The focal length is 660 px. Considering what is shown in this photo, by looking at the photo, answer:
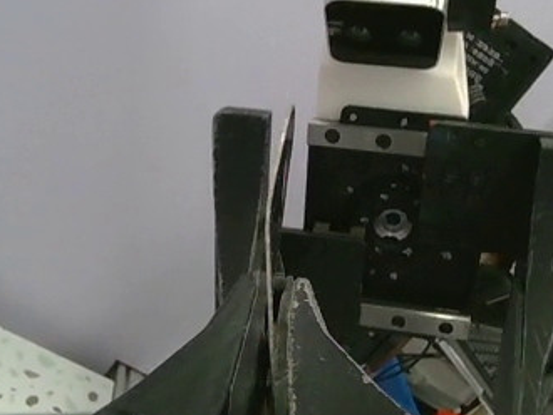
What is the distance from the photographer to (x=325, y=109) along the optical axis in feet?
0.860

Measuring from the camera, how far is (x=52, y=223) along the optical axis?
85.3 cm

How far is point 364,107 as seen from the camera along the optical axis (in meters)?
0.258

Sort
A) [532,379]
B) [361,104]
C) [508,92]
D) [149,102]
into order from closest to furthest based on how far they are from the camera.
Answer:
[532,379] → [361,104] → [508,92] → [149,102]

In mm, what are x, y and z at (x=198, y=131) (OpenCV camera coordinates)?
(-97, -96, 822)

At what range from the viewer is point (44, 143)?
2.638 feet

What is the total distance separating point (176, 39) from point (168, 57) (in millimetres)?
24

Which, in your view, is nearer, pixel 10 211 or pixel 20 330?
pixel 10 211

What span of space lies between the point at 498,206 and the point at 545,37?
675 mm

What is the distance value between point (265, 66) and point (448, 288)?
568 mm

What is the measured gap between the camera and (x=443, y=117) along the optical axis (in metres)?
0.254

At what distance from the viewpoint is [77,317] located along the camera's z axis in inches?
36.21

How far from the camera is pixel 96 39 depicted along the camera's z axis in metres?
0.756

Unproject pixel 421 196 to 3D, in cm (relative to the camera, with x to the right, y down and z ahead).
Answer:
(5.9, -0.5, 26.4)

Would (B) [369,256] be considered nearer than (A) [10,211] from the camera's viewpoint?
Yes

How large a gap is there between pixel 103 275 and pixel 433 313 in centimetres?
69.0

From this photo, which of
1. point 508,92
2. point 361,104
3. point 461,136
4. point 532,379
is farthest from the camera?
point 508,92

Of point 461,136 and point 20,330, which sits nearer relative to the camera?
point 461,136

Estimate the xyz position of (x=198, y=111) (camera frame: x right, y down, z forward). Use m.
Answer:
(-0.096, -0.120, 0.811)

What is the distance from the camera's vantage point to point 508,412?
21.0 centimetres

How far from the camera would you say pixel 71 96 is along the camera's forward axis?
782mm

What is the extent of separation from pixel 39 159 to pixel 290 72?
32.6cm

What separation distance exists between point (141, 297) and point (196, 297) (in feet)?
0.248
